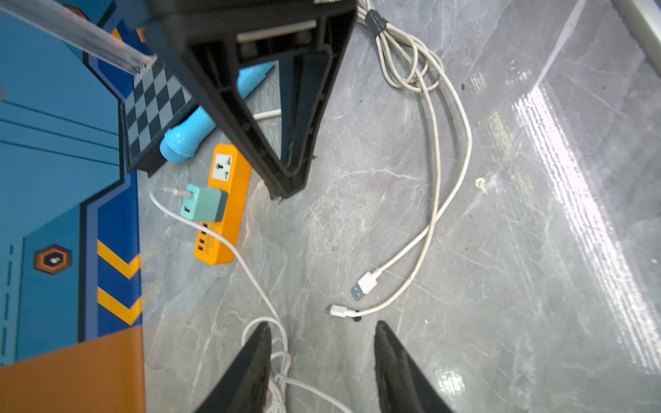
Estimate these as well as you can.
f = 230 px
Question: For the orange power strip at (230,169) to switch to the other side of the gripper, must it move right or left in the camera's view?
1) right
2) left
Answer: 1

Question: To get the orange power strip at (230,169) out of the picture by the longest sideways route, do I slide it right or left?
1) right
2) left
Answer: 1

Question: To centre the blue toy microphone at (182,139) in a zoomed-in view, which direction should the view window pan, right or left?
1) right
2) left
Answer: 2

